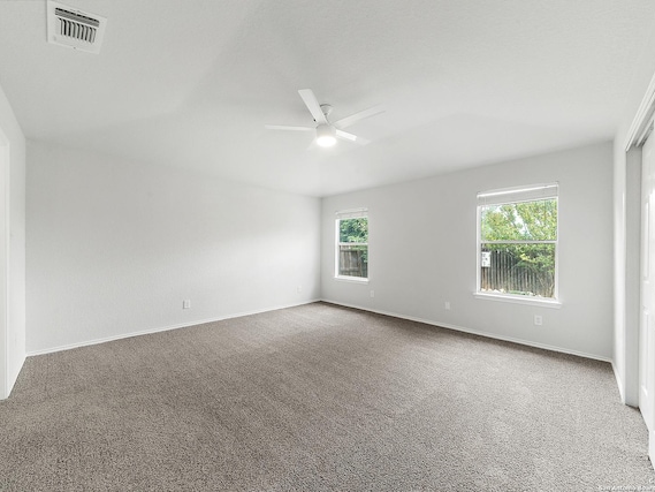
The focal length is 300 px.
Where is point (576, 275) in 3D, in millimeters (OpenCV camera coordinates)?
(2840, 341, 3414)

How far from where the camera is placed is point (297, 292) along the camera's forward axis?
6227 mm

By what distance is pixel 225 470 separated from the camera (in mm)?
1674

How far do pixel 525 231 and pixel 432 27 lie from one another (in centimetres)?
310

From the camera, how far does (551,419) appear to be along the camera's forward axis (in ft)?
7.02

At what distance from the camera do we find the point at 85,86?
2.33 meters

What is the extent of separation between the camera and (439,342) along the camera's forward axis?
3.83 meters

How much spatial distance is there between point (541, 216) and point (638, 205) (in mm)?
1477

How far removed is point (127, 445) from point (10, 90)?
2787mm

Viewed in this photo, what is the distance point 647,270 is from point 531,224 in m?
1.85

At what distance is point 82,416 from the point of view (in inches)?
87.0

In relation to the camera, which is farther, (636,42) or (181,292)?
(181,292)

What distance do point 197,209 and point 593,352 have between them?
5.47 meters

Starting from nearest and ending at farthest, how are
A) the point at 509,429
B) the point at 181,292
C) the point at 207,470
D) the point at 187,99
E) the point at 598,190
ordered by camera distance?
the point at 207,470 < the point at 509,429 < the point at 187,99 < the point at 598,190 < the point at 181,292

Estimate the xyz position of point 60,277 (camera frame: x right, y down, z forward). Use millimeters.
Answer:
(-3169, 369, 3591)

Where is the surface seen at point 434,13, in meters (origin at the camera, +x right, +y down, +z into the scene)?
(0.56, -1.22, 1.58)

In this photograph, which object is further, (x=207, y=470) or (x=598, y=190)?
(x=598, y=190)

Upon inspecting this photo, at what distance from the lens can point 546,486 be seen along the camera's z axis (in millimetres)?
1549

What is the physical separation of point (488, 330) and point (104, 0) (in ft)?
15.9

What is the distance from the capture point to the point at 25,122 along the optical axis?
9.71ft

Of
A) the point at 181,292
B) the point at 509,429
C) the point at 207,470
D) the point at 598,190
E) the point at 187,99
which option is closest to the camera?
the point at 207,470

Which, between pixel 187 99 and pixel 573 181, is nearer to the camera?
pixel 187 99

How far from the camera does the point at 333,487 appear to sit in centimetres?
154
